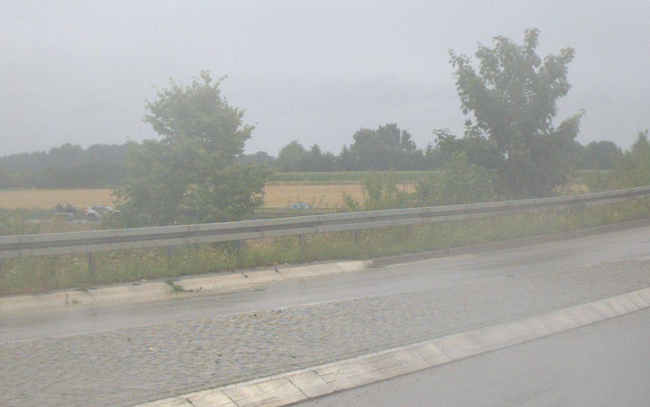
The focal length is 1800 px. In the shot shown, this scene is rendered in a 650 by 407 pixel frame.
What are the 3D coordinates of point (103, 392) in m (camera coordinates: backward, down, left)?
(-12.11, 1.26, 1.49)

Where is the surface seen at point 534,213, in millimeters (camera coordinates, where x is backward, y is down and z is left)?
(-39937, 221, -4635)

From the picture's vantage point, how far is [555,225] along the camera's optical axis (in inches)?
1538

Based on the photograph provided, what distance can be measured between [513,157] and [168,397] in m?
38.3

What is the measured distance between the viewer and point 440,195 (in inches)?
1675

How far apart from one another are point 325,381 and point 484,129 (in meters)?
37.0

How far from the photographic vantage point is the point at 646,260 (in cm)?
2880

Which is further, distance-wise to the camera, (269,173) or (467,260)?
(269,173)

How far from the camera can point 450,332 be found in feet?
55.3

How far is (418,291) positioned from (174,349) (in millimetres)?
7850

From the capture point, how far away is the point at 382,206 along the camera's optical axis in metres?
39.2

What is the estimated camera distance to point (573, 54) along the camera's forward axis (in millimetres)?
50147

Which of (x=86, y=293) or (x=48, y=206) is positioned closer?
(x=86, y=293)

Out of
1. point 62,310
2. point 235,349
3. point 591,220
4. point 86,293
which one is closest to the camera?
point 235,349

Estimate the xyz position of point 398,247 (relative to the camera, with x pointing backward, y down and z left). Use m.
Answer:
(-32.61, 0.79, -1.33)

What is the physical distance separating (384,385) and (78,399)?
316cm

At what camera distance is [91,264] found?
88.1 ft

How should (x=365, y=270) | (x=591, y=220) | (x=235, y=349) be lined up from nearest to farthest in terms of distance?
(x=235, y=349)
(x=365, y=270)
(x=591, y=220)

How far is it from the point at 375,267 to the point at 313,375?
17.7m

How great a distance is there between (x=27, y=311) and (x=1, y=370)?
9439 mm

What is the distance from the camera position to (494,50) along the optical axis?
5115 centimetres

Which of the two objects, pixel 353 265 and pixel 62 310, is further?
pixel 353 265

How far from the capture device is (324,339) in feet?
52.1
